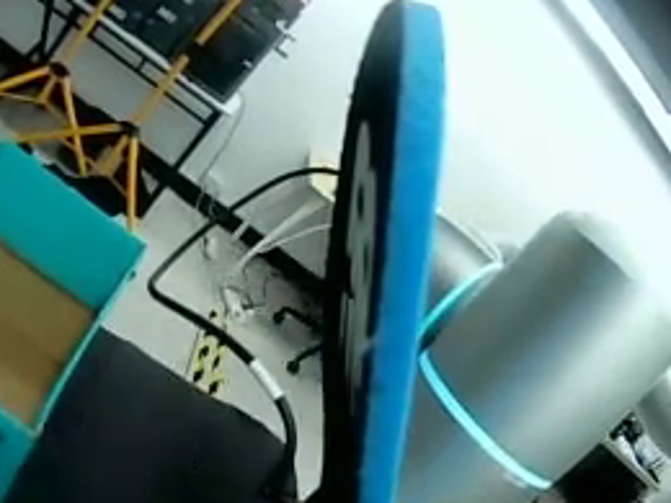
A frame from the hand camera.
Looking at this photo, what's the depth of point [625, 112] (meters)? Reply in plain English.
Maybe 3.40 m.
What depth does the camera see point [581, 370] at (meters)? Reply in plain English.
Around 0.21 m.
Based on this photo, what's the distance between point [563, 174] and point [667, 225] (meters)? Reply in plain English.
1.11 m
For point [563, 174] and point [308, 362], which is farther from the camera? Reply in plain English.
Probably point [563, 174].
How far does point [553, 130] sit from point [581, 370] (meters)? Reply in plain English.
My estimate is 3.61 m.
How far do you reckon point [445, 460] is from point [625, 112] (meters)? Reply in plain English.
About 3.91 m.
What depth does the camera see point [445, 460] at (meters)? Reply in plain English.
About 0.23 m.
